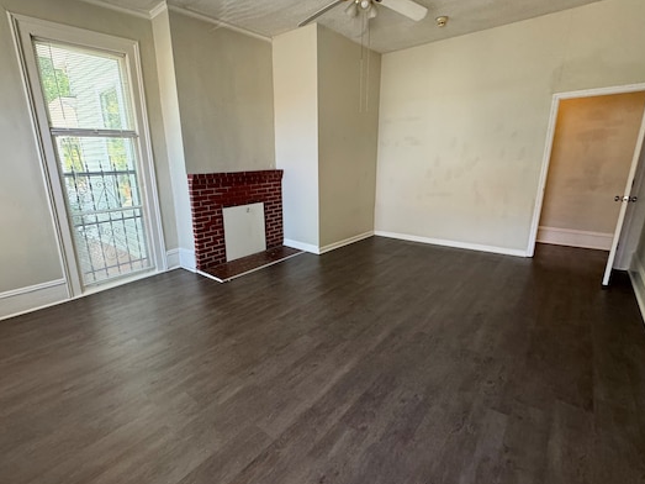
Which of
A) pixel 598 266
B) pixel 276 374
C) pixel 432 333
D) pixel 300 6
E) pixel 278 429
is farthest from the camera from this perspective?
pixel 598 266

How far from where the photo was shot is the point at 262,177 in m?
4.52

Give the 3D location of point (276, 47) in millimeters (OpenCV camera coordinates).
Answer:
(-654, -2665, 4407)

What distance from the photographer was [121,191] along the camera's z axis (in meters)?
3.47

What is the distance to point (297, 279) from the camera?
3.70 meters

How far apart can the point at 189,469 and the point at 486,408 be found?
162 cm

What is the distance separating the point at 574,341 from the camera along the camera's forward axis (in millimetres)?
2602

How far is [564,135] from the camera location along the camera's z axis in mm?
4947

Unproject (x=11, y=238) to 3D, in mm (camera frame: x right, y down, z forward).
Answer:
(-2863, -27, 2709)

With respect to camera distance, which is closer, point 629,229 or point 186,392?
point 186,392

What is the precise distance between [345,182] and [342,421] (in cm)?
370

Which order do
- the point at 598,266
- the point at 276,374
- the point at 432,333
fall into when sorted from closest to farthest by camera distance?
the point at 276,374 < the point at 432,333 < the point at 598,266

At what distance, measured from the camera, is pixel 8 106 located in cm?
258

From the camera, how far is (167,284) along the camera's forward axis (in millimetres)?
3562

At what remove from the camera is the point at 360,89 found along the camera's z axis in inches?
193

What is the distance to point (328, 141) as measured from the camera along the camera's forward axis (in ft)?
14.7

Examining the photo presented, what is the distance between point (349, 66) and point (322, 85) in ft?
2.30

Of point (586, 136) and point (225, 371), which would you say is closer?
point (225, 371)

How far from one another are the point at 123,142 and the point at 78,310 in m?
1.85

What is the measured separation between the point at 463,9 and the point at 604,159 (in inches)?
114

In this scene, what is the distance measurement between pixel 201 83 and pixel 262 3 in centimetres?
106

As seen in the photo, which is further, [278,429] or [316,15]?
[316,15]

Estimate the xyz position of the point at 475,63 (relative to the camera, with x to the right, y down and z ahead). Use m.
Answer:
(1.99, -2.36, 4.49)
